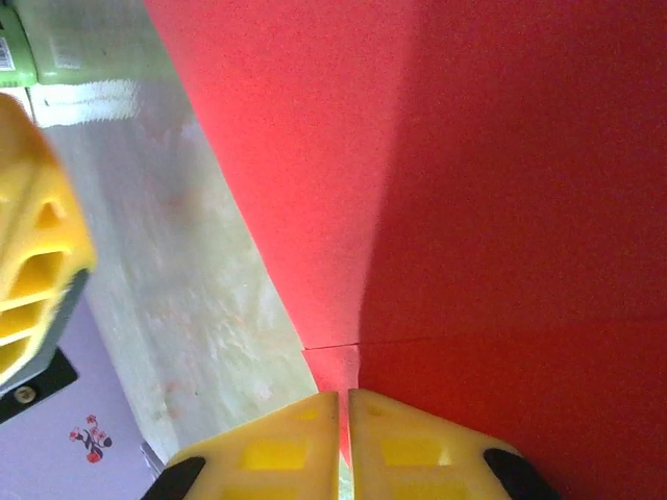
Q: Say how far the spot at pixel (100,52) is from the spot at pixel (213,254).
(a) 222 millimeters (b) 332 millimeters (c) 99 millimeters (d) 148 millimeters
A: (c)
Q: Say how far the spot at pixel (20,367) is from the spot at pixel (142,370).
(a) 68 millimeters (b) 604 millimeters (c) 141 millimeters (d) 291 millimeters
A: (d)
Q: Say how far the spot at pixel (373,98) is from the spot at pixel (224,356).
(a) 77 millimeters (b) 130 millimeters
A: (b)
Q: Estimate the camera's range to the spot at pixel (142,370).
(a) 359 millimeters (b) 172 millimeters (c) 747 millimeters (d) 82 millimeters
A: (a)
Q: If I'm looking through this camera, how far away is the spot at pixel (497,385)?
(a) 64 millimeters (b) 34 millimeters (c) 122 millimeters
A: (a)
